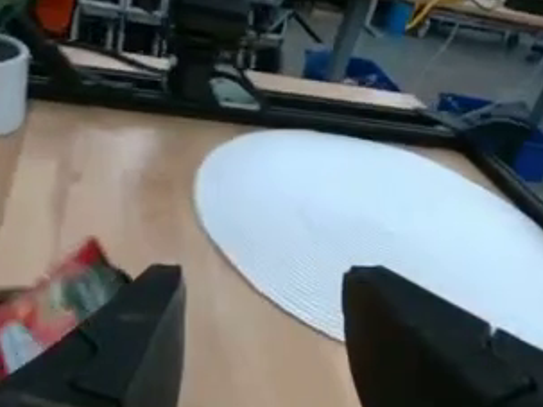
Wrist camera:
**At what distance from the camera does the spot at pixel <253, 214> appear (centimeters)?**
53.0 cm

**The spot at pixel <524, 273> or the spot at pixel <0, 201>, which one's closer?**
the spot at pixel <0, 201>

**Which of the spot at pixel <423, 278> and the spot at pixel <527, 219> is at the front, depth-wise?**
the spot at pixel <423, 278>

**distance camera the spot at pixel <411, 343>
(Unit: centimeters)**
8.0 cm

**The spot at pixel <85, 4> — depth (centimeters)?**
207.6 cm

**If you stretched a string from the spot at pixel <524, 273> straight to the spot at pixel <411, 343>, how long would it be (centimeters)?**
52.9 cm

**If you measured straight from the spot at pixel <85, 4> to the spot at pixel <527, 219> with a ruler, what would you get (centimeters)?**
187.8 cm

